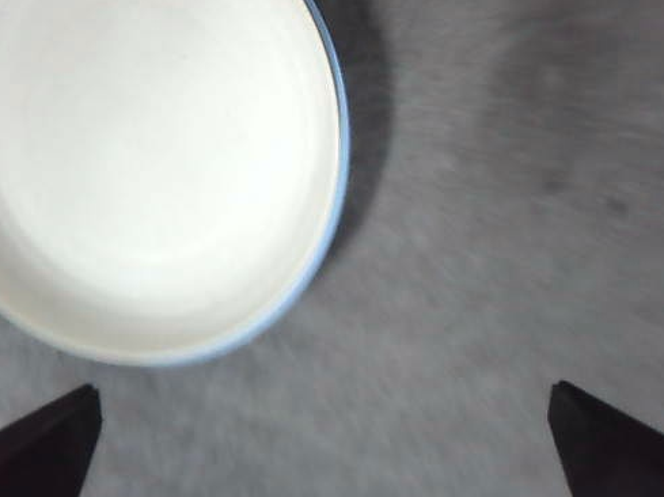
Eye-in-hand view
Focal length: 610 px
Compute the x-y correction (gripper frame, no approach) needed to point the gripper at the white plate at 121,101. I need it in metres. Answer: The alignment correction needed for the white plate at 121,101 in the tool frame is 0.090 metres to the left and 0.038 metres up.
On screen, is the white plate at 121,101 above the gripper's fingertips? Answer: Yes.
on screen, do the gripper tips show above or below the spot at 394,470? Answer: The gripper tips appear above the spot at 394,470 in the photo.
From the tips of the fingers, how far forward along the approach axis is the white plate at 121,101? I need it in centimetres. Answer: The white plate at 121,101: 17.4 centimetres.
